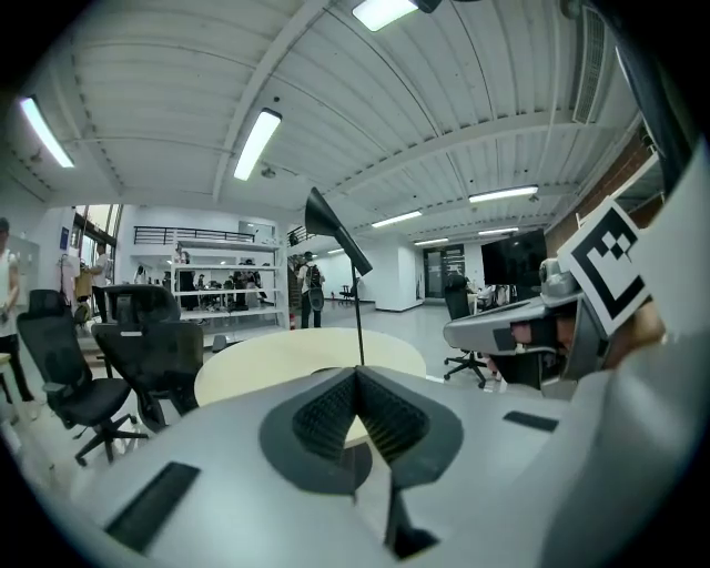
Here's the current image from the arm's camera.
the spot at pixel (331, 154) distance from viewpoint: 2.08 metres
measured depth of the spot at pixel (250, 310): 3.02 metres
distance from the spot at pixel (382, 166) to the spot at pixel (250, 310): 3.48 metres
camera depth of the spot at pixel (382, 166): 2.25 metres
